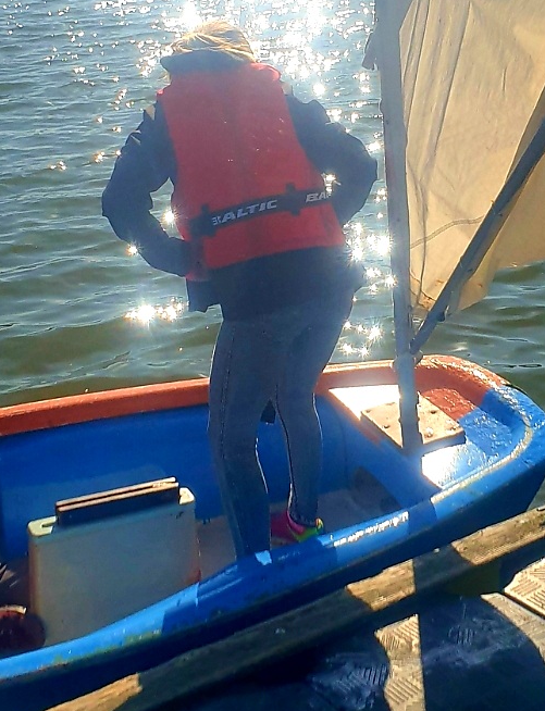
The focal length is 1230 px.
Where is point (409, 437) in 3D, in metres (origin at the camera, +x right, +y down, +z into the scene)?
(0.48, 0.28, 4.35)

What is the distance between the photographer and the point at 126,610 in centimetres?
424

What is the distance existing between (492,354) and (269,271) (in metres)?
3.72

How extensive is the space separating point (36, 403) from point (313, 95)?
319 inches

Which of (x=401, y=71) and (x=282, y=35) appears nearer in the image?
(x=401, y=71)

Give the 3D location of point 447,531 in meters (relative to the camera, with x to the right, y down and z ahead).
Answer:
(0.57, 0.56, 4.11)

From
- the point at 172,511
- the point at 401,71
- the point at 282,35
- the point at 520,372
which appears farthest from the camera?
the point at 282,35

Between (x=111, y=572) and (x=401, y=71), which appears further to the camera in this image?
(x=111, y=572)

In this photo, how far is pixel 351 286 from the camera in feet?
12.9

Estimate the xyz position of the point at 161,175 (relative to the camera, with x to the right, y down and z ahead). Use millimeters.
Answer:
(-349, -565, 3837)

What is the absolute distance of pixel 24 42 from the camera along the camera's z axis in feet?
48.4

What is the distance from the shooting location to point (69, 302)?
8.17 meters

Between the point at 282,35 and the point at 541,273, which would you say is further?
the point at 282,35

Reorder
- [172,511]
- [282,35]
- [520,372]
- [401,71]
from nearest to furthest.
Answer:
[401,71] → [172,511] → [520,372] → [282,35]

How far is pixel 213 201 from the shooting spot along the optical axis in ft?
12.4

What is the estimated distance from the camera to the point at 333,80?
13212 mm

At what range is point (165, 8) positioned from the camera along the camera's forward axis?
17596 mm

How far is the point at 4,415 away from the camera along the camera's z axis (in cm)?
489

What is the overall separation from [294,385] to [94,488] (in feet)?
4.33

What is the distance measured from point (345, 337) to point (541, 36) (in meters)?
4.74

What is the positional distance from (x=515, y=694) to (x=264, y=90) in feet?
6.26

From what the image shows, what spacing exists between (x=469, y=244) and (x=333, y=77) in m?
10.2

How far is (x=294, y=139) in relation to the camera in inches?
151
